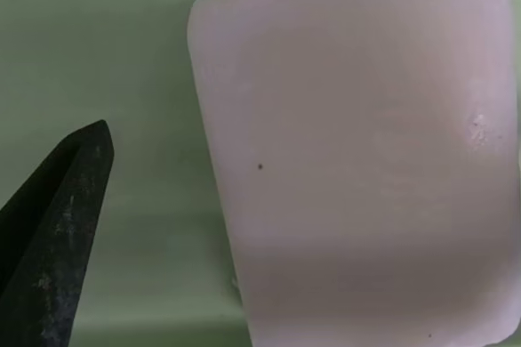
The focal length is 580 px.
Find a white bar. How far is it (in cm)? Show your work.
Pixel: (360, 165)
Edge pixels: (220, 197), (518, 146)
Span in the image = √((518 - 220)² + (197 - 146)²) = 302 px
True span ≈ 5.8 cm
Distance = focal length × true span / span in the image = 580 × 5.8 / 302 = 11.1 cm
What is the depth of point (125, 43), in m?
0.127
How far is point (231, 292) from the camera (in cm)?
14.7
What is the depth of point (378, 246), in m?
0.113
